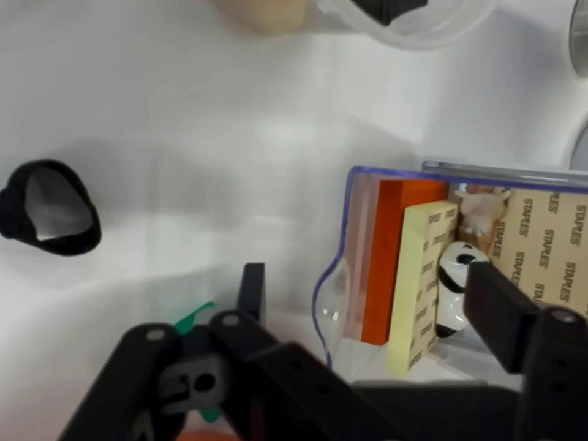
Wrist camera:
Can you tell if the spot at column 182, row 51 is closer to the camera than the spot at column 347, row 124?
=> Yes.
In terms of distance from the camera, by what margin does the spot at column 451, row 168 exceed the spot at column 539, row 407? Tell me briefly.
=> The spot at column 451, row 168 sits 173 mm further back.
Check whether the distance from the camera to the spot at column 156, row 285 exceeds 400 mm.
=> No.
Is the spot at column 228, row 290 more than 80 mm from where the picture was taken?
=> Yes.
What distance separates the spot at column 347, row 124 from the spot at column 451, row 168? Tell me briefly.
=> It's about 72 mm.
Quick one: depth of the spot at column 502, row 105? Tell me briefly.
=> About 295 mm from the camera.
